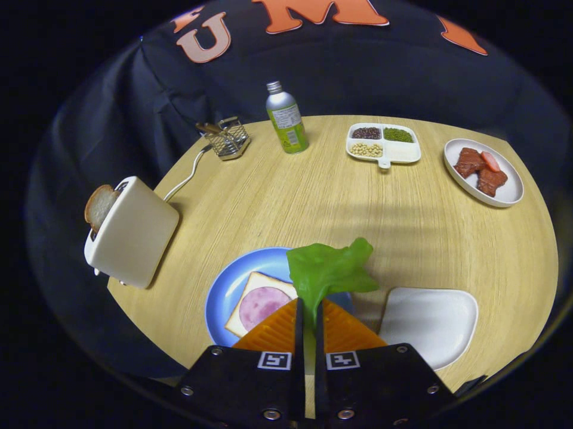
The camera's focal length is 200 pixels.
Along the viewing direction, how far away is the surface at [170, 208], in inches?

The surface at [170, 208] sits about 15.2 in away.

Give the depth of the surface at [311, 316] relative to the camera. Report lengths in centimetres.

About 12.0 cm.

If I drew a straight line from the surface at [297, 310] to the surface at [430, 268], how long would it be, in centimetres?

Close to 19.6 cm.

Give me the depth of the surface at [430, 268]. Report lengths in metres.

0.196 m.

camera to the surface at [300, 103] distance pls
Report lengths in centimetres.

I'd say 58.1 cm.

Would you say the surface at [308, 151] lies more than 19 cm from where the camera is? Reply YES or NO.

YES.

